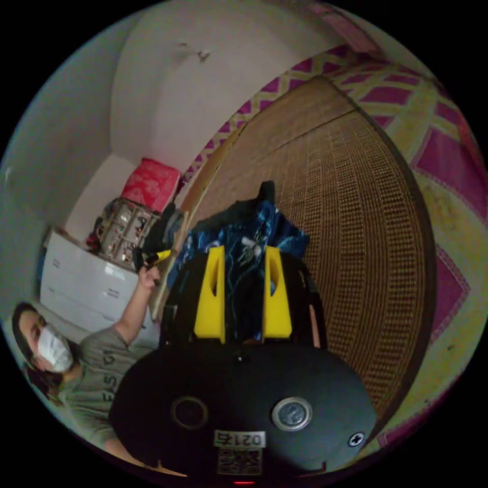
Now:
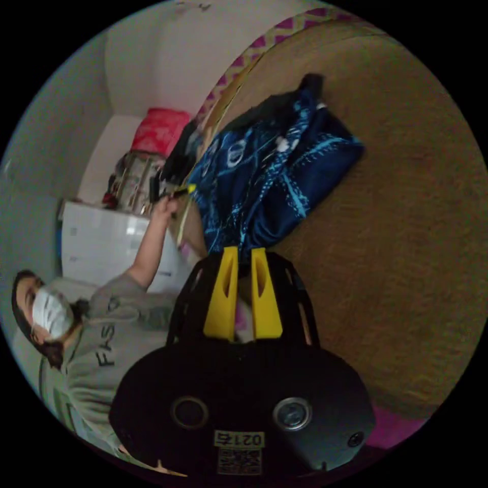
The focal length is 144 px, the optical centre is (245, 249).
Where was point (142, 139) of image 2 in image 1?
[132, 188]
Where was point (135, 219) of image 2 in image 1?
[115, 269]
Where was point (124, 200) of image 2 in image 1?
[107, 244]
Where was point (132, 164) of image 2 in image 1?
[120, 210]
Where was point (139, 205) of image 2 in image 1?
[120, 252]
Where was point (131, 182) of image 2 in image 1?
[116, 229]
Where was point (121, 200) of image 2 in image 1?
[104, 243]
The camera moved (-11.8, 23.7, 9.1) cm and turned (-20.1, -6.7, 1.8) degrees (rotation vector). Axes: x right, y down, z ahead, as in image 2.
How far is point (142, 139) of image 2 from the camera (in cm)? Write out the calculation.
In image 1: (132, 188)
Lens distortion: too large to triangulate
Estimated depth ≈ 212.1 cm
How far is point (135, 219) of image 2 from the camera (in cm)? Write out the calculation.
In image 1: (115, 269)
Lens distortion: too large to triangulate
Estimated depth ≈ 239.8 cm
